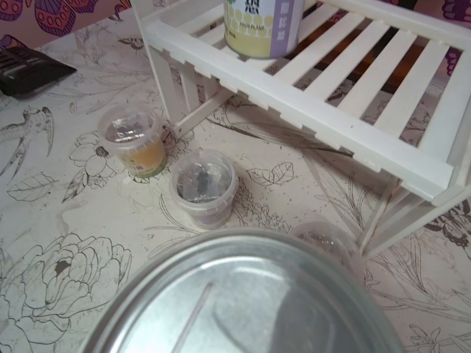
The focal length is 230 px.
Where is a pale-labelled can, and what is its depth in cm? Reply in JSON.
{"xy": [261, 22], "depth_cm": 18.9}
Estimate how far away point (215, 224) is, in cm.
26.3
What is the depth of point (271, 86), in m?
0.177
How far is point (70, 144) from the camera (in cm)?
33.4
